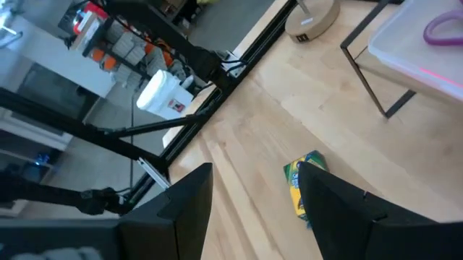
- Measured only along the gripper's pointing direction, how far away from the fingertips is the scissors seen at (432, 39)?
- 0.149 m
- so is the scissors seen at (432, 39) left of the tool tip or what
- no
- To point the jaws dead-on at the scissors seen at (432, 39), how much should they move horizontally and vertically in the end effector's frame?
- 0.186 m to the right, 0.061 m up
